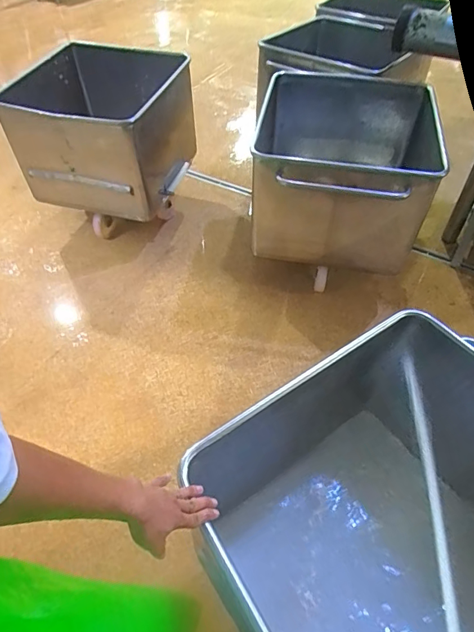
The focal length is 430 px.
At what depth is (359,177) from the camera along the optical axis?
1459mm

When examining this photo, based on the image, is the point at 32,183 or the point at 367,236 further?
the point at 32,183

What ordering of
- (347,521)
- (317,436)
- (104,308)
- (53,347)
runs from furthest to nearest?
(104,308) → (53,347) → (317,436) → (347,521)

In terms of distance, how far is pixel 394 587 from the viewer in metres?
0.95

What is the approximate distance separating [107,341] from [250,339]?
0.54 metres

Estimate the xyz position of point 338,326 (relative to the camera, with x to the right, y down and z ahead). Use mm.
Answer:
(395, 43, 1687)

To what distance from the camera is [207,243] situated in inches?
81.72

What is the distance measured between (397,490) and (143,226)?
159.7 cm

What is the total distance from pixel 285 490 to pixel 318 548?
150mm

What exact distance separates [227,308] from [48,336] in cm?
69.3

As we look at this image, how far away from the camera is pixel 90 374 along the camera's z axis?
1.52 m

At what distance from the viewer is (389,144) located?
1.87 meters

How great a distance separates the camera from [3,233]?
223.4 centimetres

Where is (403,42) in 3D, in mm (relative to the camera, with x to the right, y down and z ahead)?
(668, -1094, 1728)

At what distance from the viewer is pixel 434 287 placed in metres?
1.85

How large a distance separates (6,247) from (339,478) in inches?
68.82

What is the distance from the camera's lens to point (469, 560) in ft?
3.31

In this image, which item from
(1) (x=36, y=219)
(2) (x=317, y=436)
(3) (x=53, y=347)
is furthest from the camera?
(1) (x=36, y=219)

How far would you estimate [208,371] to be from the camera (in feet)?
5.04

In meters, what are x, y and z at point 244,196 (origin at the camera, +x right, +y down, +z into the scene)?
(0.037, -0.632, 2.289)

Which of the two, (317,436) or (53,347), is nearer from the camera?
(317,436)

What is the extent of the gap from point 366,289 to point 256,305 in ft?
1.66

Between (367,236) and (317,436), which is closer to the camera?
(317,436)
